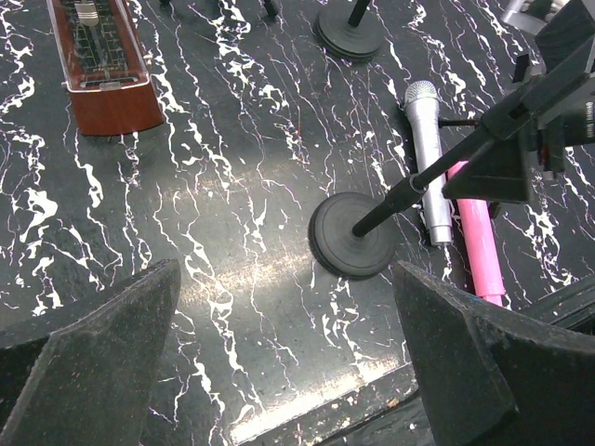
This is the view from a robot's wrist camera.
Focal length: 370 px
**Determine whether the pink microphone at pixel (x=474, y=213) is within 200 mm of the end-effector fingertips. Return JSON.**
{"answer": false}

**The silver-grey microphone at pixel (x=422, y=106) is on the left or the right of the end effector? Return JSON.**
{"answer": "right"}

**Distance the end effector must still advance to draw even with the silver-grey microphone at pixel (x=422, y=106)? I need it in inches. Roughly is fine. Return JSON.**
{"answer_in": 14}

